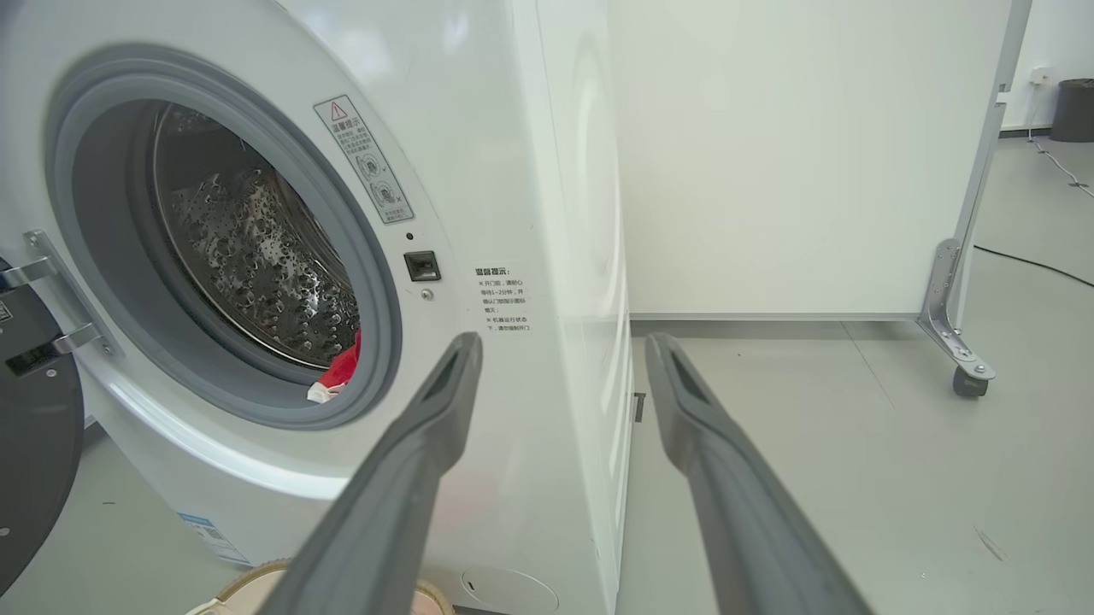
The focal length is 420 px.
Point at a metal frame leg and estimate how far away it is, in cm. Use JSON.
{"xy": [974, 372], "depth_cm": 70.7}
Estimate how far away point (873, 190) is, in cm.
75.5
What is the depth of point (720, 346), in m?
1.004
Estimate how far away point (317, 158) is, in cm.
27.7
